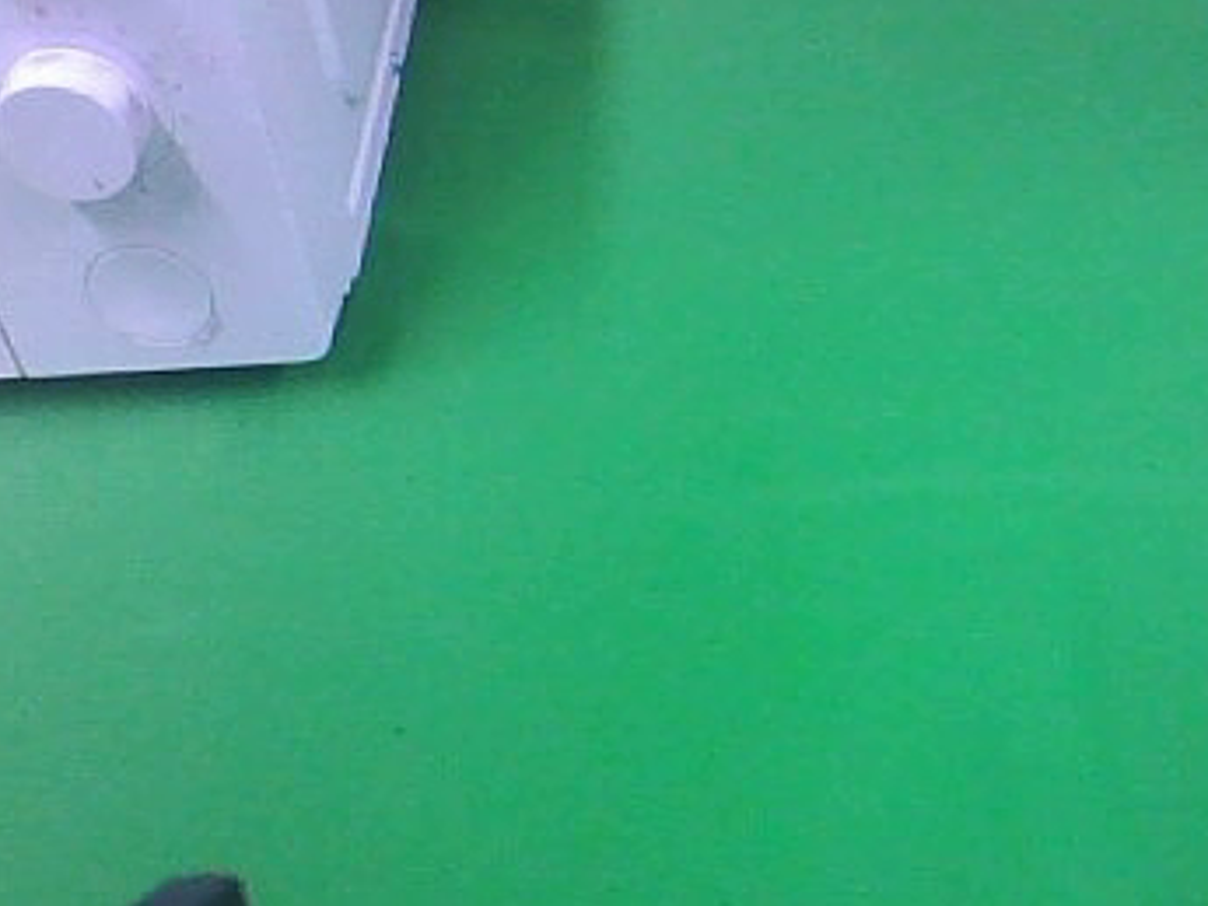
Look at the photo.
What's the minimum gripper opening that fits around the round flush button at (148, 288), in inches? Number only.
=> 1.4
